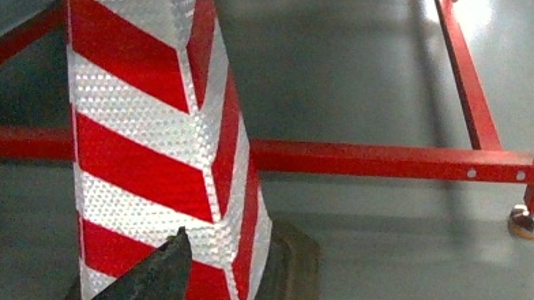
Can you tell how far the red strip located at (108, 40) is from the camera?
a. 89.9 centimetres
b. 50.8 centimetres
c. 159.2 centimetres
b. 50.8 centimetres
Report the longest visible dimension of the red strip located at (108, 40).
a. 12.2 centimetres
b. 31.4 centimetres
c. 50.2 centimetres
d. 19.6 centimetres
a. 12.2 centimetres
